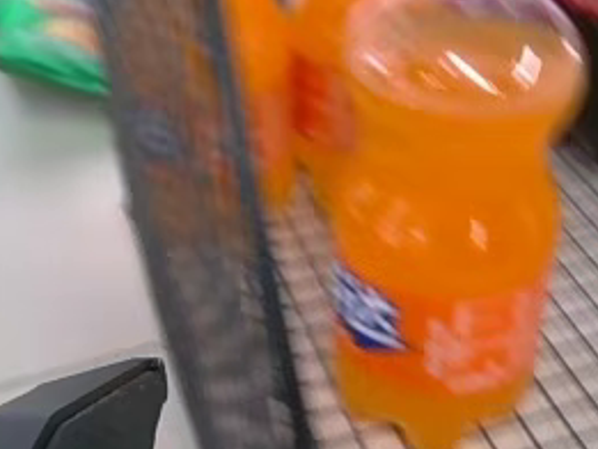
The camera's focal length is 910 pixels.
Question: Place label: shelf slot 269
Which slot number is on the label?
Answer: The label gives slot 269.

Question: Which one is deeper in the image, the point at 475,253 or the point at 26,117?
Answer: the point at 26,117

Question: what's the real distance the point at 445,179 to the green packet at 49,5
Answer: 285 millimetres

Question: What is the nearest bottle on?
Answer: A light surface with dark lines

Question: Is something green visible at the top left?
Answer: Yes, there is something green in the top left corner.

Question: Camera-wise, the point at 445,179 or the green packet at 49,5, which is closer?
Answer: the point at 445,179

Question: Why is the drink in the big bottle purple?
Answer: The drink in the big bottle is orange, not purple.

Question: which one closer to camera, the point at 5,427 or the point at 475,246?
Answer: the point at 5,427

